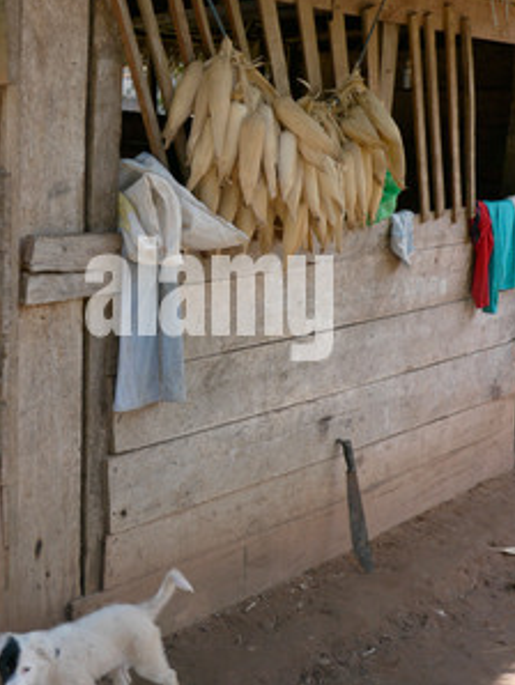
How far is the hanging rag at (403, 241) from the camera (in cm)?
428.5
